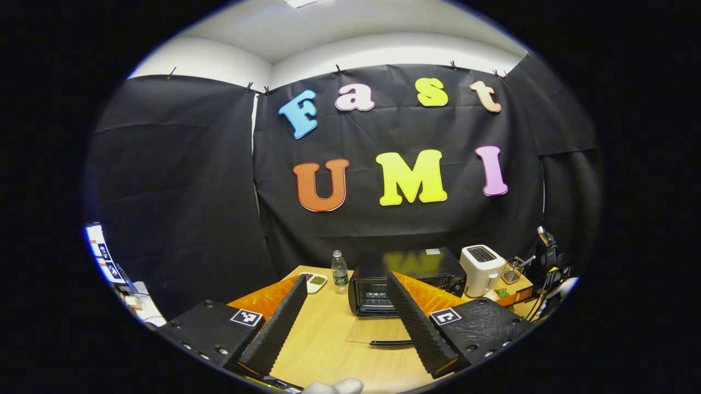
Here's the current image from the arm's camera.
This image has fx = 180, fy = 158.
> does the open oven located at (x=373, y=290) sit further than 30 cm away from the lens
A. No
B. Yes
B.
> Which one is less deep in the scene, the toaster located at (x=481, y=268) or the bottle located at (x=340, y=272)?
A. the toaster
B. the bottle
A.
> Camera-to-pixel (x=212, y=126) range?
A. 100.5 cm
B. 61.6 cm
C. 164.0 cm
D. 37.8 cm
B.
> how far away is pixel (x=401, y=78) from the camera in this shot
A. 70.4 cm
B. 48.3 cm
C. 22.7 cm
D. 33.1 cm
A.
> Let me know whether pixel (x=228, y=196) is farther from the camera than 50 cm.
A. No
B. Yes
B.
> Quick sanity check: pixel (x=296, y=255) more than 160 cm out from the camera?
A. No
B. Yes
A.
